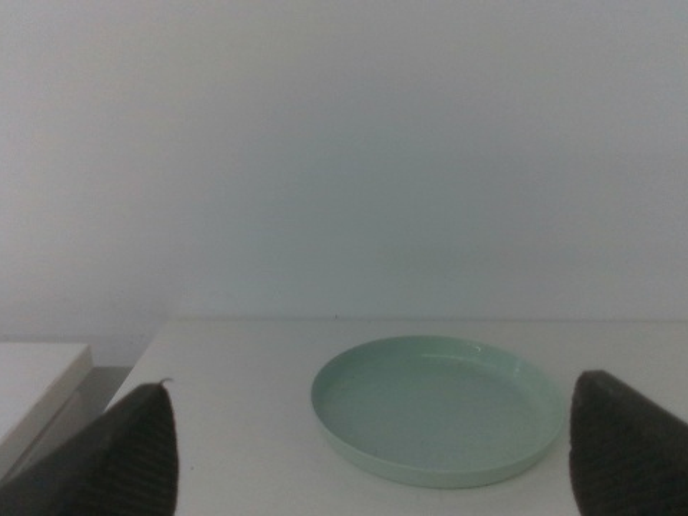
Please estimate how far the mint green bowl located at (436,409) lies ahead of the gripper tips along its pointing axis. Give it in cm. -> 32.6 cm along the approach axis.
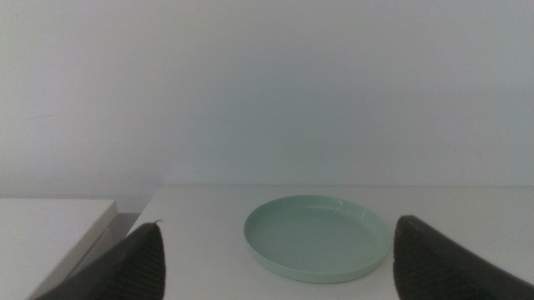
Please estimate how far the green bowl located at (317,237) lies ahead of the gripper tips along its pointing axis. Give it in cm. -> 32.6 cm along the approach axis.
